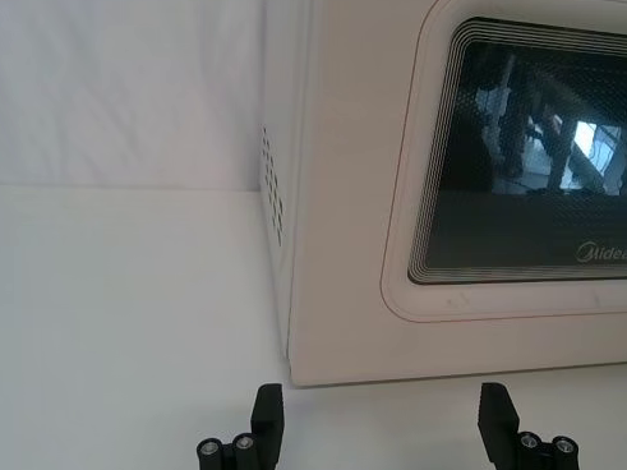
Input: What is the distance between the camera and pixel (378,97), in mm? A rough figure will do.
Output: Pixel (378,97) sits about 199 millimeters away.
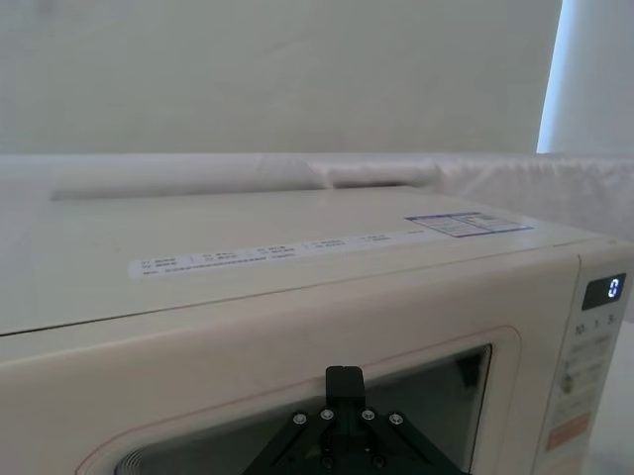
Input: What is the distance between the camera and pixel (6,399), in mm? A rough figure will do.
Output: Pixel (6,399) sits about 130 millimeters away.
